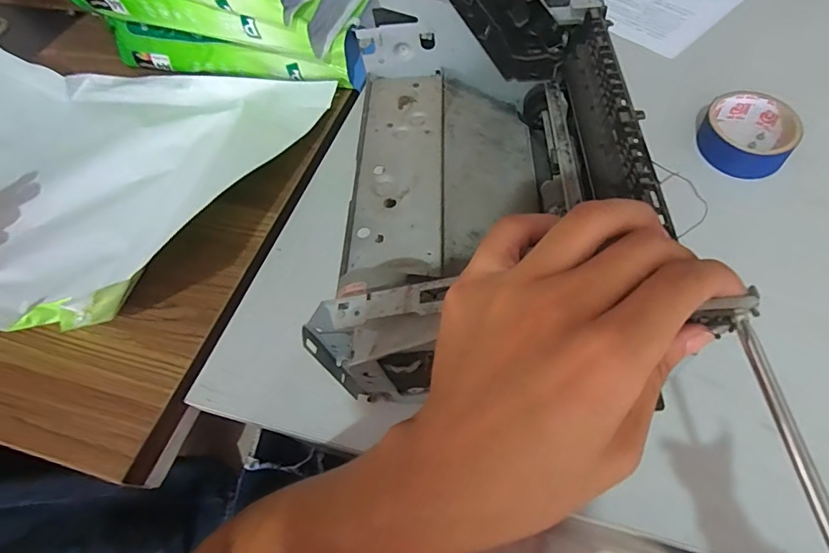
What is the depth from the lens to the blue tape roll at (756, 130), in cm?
45.7
